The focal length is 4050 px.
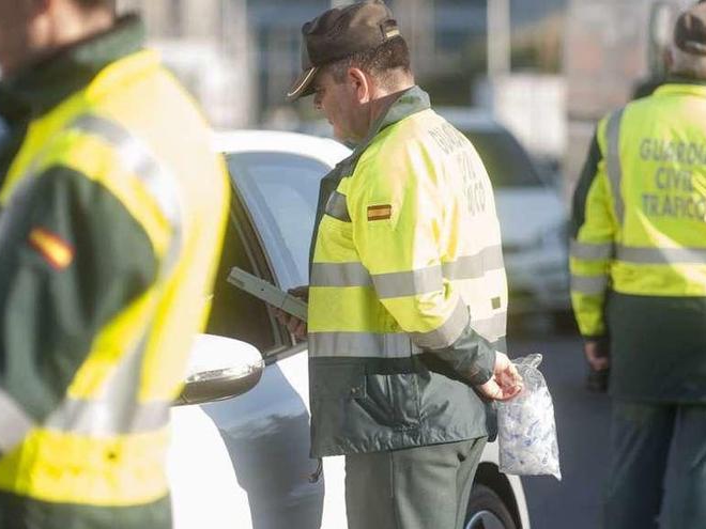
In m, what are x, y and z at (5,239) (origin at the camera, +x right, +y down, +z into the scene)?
(-0.42, -0.03, 4.94)

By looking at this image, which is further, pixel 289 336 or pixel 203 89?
pixel 203 89

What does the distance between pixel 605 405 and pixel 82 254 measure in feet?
59.5

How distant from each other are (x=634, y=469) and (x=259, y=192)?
2283mm

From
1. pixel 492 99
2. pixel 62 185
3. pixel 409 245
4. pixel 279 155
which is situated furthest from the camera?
pixel 492 99

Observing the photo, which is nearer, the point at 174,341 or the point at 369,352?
the point at 174,341

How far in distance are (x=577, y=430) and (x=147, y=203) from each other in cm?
1618

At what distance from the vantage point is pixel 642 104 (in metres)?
11.6

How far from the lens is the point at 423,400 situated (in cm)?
860

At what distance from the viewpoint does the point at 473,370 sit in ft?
28.3

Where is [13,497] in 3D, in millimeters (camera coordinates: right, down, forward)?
(-436, 299, 5192)

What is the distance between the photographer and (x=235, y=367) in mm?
7450

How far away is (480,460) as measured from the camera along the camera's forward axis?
9937 mm

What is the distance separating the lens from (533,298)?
30.2 m

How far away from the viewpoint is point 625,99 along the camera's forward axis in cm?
4643

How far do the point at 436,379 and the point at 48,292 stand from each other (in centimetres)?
384

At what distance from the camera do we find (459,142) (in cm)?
888

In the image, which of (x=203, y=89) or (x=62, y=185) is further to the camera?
(x=203, y=89)

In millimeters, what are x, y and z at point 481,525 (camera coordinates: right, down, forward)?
(325, 659, 10210)

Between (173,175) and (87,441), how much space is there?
357 millimetres

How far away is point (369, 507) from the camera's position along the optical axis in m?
8.62

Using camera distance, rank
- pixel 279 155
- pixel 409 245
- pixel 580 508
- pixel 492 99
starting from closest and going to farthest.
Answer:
pixel 409 245 < pixel 279 155 < pixel 580 508 < pixel 492 99

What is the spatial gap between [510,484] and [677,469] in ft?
3.25
